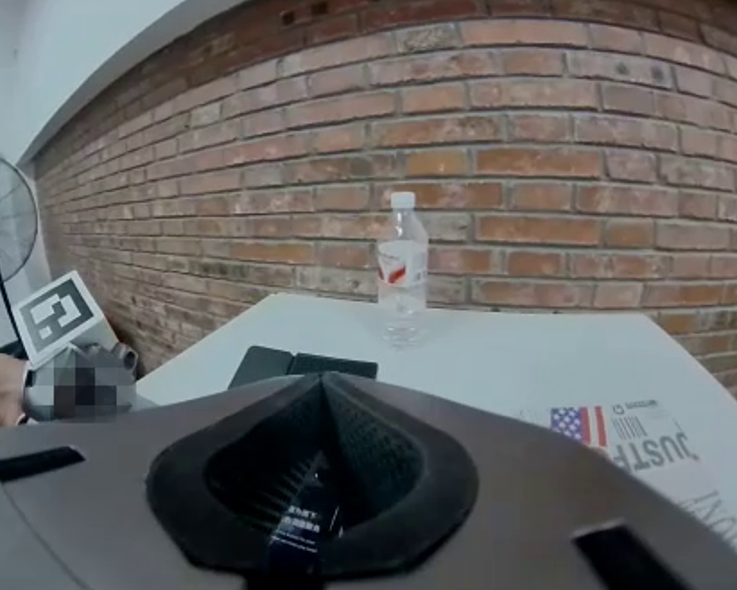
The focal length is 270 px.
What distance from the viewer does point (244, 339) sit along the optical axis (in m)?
0.438

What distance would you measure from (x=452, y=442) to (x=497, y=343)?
15.81 inches

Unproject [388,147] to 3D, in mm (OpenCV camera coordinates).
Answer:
(43, -268, 455)

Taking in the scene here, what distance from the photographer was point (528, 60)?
1.100ft

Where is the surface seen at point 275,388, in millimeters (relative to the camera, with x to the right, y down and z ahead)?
(-35, 37, 101)

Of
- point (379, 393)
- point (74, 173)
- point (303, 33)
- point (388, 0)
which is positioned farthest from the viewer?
point (74, 173)

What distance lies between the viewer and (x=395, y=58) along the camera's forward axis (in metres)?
0.382

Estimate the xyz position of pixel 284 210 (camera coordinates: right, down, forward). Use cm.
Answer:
(-18.3, -18.2, 55.2)

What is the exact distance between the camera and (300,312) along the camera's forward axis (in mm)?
537

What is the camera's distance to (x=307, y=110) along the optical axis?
454mm

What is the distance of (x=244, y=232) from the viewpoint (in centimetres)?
59.9

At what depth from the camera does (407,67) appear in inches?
15.16

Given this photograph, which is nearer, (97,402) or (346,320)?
(97,402)

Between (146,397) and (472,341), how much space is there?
1.586 ft

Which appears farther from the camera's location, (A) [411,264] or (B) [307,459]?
(A) [411,264]

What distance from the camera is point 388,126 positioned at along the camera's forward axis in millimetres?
437

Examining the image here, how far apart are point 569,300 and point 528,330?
0.391ft

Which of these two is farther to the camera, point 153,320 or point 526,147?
point 153,320

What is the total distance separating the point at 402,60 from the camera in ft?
1.251

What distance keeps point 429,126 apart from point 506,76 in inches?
6.51

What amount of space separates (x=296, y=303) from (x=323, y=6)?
64.2cm

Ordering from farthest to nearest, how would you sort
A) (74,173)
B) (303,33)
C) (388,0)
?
(74,173) → (303,33) → (388,0)

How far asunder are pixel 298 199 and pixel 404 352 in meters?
0.367
